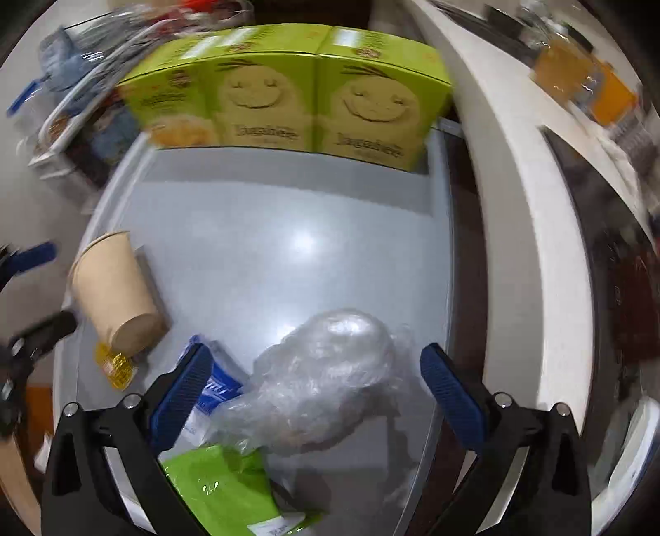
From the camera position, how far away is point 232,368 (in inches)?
6.89

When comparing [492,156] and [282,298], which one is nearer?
[492,156]

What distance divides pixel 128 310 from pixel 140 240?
0.099 m

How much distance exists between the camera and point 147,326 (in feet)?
0.526

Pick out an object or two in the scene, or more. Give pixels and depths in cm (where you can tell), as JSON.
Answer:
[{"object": "crumpled clear plastic bag", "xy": [326, 379]}, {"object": "green wrapper", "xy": [227, 487], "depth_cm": 11.2}]

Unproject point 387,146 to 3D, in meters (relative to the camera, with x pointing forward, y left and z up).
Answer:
(0.205, -0.064, 0.120)

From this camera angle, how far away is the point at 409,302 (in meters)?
0.193

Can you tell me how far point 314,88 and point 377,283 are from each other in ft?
0.545

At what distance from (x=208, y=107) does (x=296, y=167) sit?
0.357 ft

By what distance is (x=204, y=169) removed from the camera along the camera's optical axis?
23.1 centimetres

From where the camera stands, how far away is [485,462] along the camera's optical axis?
0.133 feet

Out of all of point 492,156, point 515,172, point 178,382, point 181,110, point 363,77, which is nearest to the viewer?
point 178,382

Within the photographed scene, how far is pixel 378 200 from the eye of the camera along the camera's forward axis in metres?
0.222

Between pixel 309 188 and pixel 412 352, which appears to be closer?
pixel 412 352

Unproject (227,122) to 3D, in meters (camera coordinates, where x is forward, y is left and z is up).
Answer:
(0.202, 0.087, 0.151)

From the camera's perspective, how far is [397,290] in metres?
0.196

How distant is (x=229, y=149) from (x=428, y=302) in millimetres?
250

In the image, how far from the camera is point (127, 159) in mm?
217
